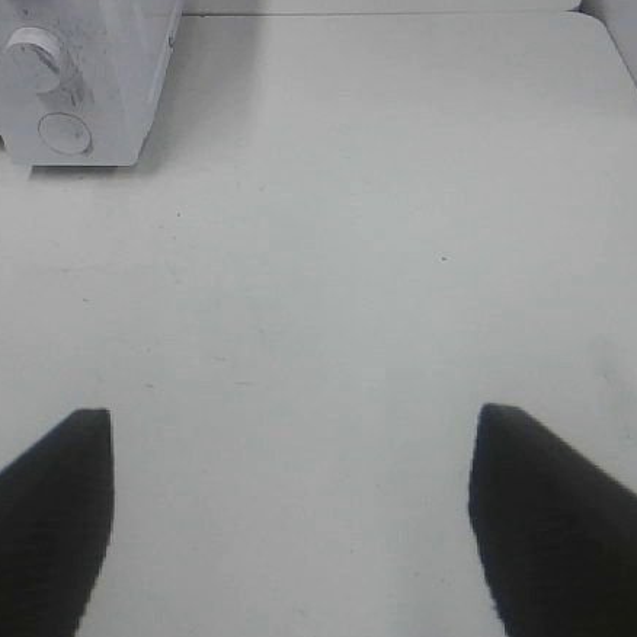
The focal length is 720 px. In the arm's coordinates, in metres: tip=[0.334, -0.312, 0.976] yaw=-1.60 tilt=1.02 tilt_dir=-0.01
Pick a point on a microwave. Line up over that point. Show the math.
Microwave: at (45, 57)
Going straight down, the gripper lands: below the image
Gap right in the image: about -0.150 m
Gap up in the image: about 0.331 m
Image right, in the arm's axes = (cos(yaw), sin(yaw)) = (cos(-1.60), sin(-1.60)) = (-0.029, -1.000)
Image up, in the arm's axes = (-sin(yaw), cos(yaw)) = (1.000, -0.029)
Move = gap right * image right + gap up * image up = -0.150 * (-0.029, -1.000) + 0.331 * (1.000, -0.029) = (0.335, 0.140) m
Target = tip + move = (0.334, -0.312) + (0.335, 0.140) = (0.669, -0.172) m
Distance to move = sqrt(0.335^2 + 0.140^2) = 0.363 m
Lined up before moving (within 0.02 m)? 0.363 >= 0.02, so no
